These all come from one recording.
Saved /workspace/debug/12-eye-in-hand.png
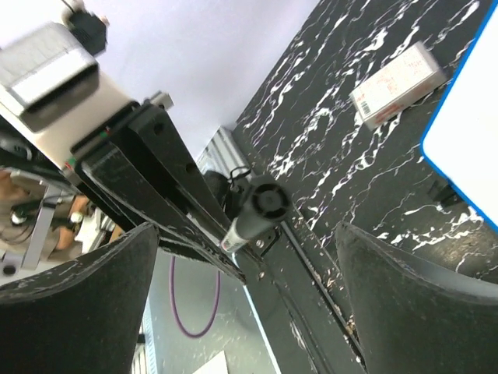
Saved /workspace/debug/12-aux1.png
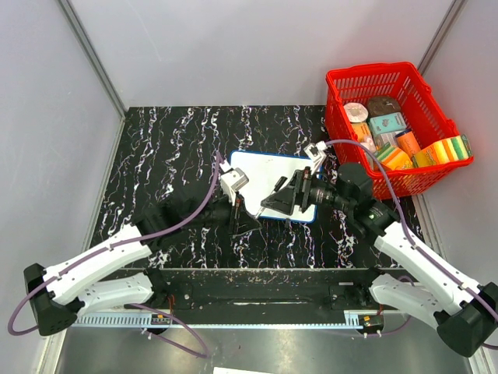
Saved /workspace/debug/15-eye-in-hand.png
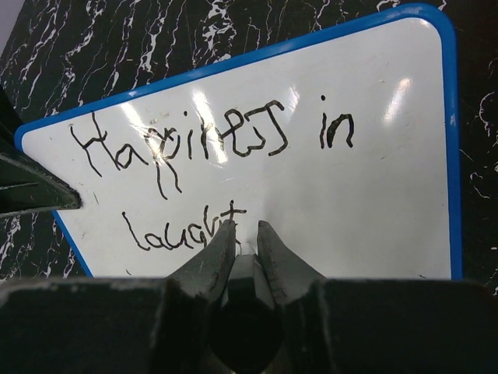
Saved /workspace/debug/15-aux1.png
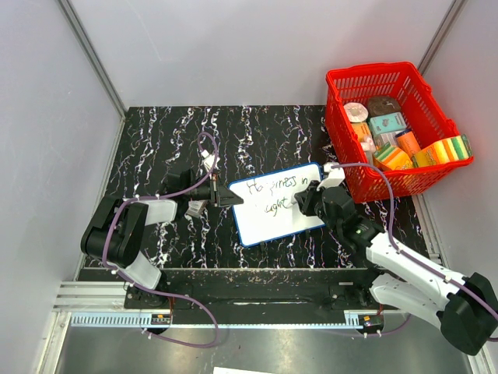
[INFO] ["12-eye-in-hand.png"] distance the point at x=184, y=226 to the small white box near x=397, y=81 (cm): 36.9
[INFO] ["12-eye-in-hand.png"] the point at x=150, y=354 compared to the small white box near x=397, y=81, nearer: small white box near x=397, y=81
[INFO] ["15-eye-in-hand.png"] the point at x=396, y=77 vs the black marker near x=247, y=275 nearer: black marker near x=247, y=275
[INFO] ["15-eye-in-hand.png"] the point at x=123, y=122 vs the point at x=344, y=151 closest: point at x=344, y=151
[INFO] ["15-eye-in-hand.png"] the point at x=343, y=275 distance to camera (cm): 20.6
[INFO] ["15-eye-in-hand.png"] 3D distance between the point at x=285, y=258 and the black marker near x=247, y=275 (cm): 1.8
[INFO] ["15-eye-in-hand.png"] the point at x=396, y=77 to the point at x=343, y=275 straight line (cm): 12.7
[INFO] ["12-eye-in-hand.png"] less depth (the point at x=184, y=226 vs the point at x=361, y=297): point at x=361, y=297
